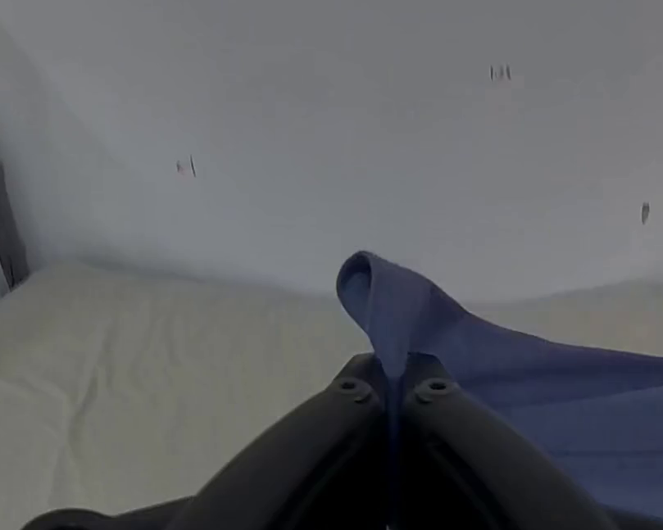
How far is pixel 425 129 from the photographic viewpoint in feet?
2.670

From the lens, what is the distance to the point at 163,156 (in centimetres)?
95.3

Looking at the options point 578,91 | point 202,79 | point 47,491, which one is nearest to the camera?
point 47,491

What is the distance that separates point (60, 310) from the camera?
3.001 ft

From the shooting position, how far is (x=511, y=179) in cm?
83.0

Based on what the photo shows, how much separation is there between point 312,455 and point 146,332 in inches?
34.15

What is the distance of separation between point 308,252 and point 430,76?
44.3 cm

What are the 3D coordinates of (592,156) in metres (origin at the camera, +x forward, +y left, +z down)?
(0.775, -0.500, -0.191)

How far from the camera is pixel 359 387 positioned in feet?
0.329

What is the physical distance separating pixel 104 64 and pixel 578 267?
1112 millimetres

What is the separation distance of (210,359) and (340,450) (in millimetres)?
765

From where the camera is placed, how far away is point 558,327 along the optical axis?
0.812 meters

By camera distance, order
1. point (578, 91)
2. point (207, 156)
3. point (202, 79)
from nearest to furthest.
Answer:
point (578, 91) → point (202, 79) → point (207, 156)

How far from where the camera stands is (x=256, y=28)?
781 millimetres

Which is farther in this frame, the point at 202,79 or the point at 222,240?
the point at 222,240

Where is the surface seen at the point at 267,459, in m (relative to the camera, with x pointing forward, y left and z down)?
(0.079, 0.012, 0.035)

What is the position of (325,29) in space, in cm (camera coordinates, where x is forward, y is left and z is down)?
(75.7, 1.8, -41.9)

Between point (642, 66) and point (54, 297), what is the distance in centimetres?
131.4

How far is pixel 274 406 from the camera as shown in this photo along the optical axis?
70.5 centimetres

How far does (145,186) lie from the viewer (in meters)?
1.000

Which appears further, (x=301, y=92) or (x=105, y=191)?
(x=105, y=191)

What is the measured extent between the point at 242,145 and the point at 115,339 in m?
0.457
